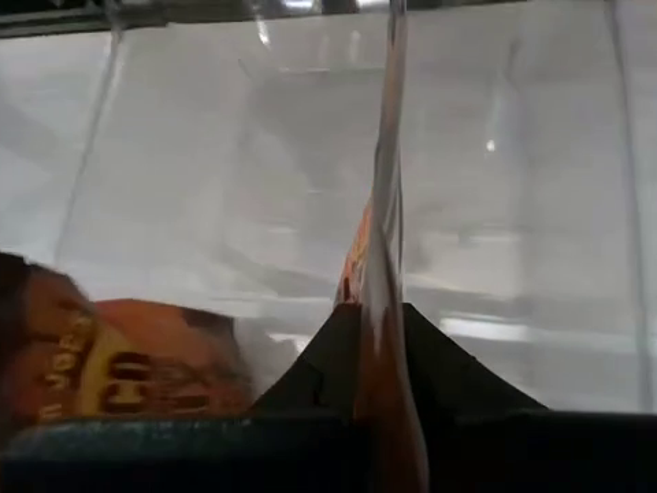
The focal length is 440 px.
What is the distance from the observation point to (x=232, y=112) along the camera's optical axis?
25.7cm

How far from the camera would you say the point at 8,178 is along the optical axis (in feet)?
0.938

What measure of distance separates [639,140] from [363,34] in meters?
0.150

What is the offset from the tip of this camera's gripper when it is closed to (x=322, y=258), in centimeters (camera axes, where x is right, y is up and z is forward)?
(-1.4, 1.4, 10.7)

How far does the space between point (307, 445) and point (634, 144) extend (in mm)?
222

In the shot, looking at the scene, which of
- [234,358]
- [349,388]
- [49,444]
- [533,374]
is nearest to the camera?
[49,444]

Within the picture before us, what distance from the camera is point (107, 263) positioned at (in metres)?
0.246

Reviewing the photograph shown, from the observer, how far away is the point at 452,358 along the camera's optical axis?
7.5 cm

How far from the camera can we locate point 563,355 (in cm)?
17.7

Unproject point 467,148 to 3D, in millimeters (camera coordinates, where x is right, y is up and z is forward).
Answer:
(68, 47, 215)

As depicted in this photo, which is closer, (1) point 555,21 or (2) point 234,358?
(2) point 234,358

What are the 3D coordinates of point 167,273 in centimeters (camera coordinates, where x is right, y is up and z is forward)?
(-8.5, -1.4, 23.5)

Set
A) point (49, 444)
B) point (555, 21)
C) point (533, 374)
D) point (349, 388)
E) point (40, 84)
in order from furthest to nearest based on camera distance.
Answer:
point (40, 84), point (555, 21), point (533, 374), point (349, 388), point (49, 444)

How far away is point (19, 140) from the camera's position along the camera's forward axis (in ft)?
0.966

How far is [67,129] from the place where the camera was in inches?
11.27

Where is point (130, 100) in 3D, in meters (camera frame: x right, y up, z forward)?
(-0.124, 0.092, 0.280)

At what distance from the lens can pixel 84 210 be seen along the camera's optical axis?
0.262 meters

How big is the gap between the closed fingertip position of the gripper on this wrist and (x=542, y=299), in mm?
110

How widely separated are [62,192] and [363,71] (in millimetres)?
194

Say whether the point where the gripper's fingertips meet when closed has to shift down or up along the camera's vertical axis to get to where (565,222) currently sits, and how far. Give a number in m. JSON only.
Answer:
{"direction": "up", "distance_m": 0.031}

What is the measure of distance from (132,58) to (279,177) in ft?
0.478

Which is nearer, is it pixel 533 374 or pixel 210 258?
pixel 533 374

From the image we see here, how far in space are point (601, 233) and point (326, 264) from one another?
0.122 meters

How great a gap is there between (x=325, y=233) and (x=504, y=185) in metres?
0.087

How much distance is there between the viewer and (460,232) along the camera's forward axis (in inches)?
7.99

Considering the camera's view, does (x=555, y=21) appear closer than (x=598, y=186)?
No

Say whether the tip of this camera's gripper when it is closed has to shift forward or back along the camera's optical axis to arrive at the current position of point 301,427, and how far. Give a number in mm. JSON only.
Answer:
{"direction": "back", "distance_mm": 75}
